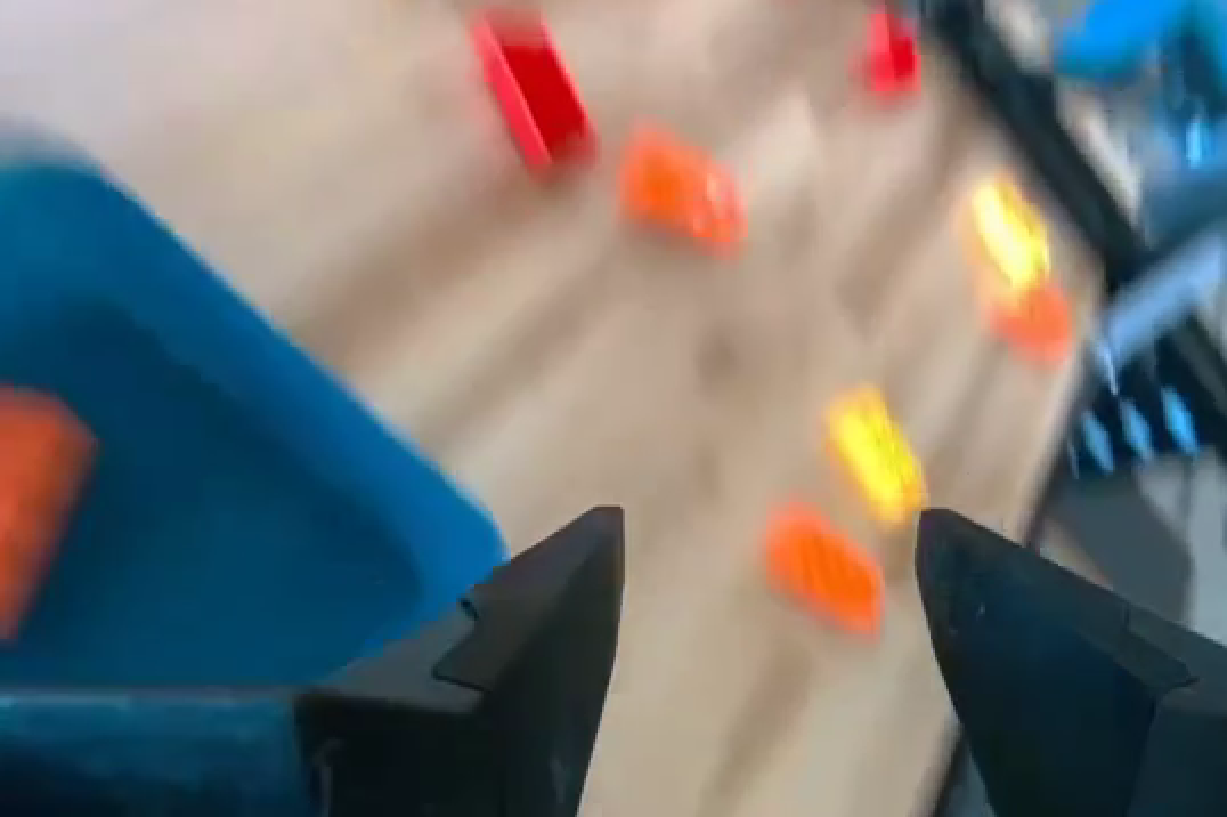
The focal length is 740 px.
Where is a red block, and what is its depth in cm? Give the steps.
Location: (525, 76)
Endpoints: (499, 102), (567, 71)
Span in the image = √((567 − 499)² + (102 − 71)²) = 75 px
Physical span ≈ 3.8 cm
Distance = focal length × physical span ÷ span in the image = 740 × 3.8 ÷ 75 = 37.5 cm
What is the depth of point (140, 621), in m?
0.241
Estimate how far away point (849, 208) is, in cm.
49.9
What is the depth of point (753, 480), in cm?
39.7
